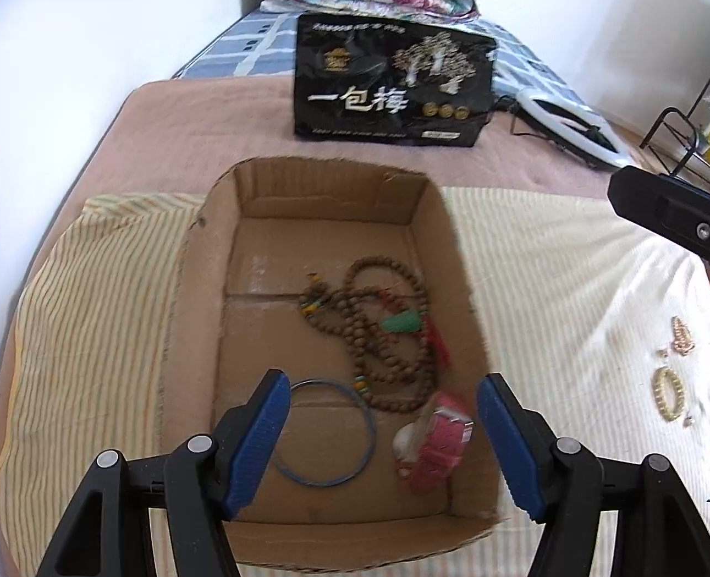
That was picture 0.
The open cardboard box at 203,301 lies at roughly 21.0 cm from the camera.
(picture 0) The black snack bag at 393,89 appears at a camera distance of 33.6 cm.
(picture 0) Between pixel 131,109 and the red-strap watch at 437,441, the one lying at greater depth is pixel 131,109.
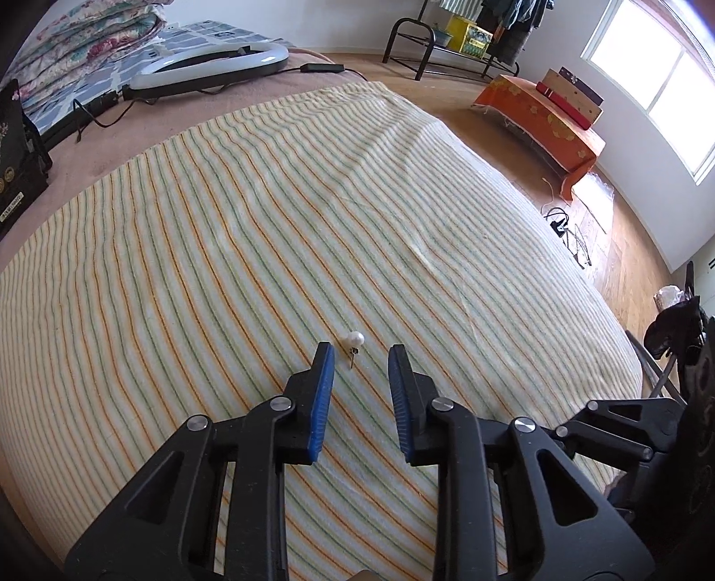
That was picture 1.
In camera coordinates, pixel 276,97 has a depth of 25.0 cm.
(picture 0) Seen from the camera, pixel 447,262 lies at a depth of 23.3 cm.
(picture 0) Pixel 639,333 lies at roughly 26.9 cm from the camera.
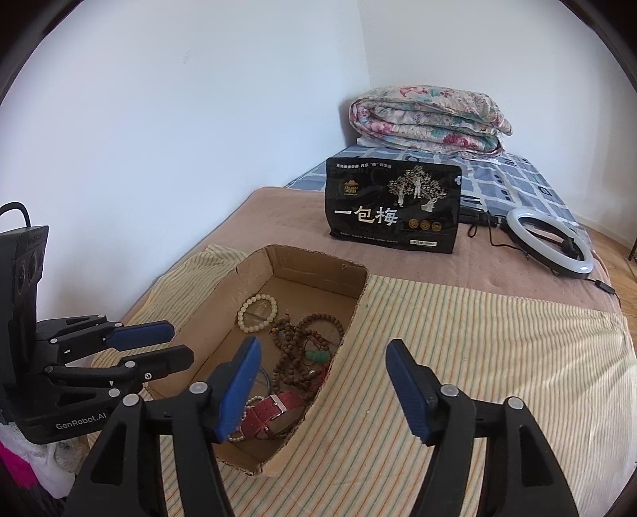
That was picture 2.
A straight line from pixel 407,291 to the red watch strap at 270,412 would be 24.5 cm long.
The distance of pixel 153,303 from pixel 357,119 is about 106.3 cm.
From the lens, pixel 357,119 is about 94.2 cm away.
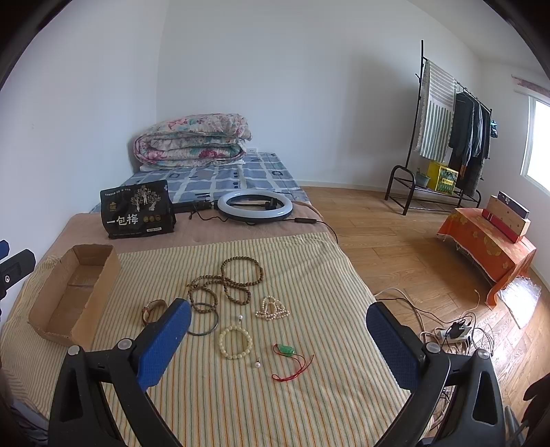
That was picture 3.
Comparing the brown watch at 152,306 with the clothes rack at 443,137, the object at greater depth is the clothes rack.
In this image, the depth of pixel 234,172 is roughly 111.8 cm.
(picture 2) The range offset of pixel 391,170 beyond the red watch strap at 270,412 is 18.5 cm.
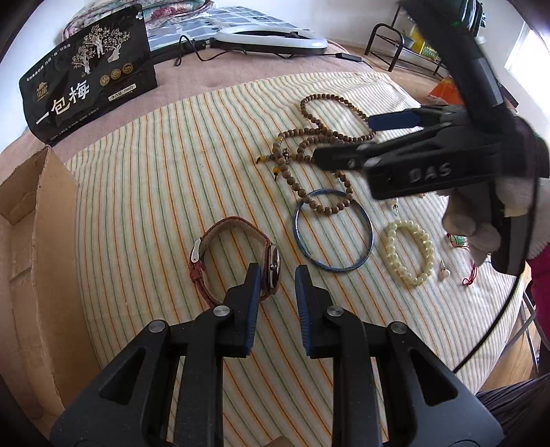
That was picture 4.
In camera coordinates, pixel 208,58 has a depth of 29.7 cm.
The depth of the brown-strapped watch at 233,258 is 14.2 cm.
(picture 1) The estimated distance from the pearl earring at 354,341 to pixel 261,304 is 5.1 cm.
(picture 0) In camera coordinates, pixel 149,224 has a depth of 27.7 cm.
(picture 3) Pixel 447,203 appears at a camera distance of 207.0 cm.
